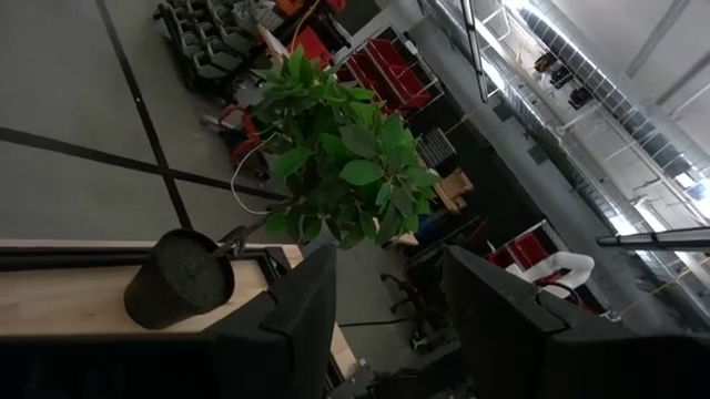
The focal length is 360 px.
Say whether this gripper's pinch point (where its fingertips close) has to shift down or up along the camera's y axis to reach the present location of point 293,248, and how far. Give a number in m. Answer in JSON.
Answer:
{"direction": "down", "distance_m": 0.099}

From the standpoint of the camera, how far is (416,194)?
0.400m

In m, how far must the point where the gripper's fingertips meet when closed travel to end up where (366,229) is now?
0.255

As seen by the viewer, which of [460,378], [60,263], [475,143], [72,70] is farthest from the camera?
[475,143]

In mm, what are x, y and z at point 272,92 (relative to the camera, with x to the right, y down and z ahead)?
(-89, -116, 377)

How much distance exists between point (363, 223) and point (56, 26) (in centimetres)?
269.9

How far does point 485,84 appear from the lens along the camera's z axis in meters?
4.821

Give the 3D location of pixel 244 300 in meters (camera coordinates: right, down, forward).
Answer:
(-0.210, 0.183, 0.666)

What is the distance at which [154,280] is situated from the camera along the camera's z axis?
0.435 m

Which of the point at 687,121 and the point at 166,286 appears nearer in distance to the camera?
the point at 166,286

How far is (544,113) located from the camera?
405.8 cm

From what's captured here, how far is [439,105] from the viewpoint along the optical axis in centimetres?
497.0

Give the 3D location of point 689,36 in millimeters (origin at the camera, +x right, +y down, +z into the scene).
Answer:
(2352, -1181, 2523)

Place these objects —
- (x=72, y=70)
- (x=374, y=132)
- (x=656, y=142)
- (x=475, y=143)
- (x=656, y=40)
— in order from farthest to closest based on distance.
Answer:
(x=475, y=143)
(x=656, y=142)
(x=656, y=40)
(x=72, y=70)
(x=374, y=132)

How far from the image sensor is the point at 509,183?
446.0 centimetres

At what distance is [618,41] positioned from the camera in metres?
3.140

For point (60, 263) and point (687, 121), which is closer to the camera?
point (60, 263)

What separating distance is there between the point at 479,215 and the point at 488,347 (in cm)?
457.5

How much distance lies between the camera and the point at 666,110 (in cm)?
310.5

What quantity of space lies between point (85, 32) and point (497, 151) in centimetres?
430.3

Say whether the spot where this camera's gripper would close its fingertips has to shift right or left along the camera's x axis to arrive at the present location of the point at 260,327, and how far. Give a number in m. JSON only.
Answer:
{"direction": "left", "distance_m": 0.026}

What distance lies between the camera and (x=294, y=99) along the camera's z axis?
1.204ft

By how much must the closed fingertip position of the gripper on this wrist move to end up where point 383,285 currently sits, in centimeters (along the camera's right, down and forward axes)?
(26.2, 84.8, 365.5)

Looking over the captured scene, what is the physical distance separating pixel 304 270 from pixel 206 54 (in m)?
3.342

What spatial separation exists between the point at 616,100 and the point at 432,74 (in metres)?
2.285

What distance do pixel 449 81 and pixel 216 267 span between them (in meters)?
5.009
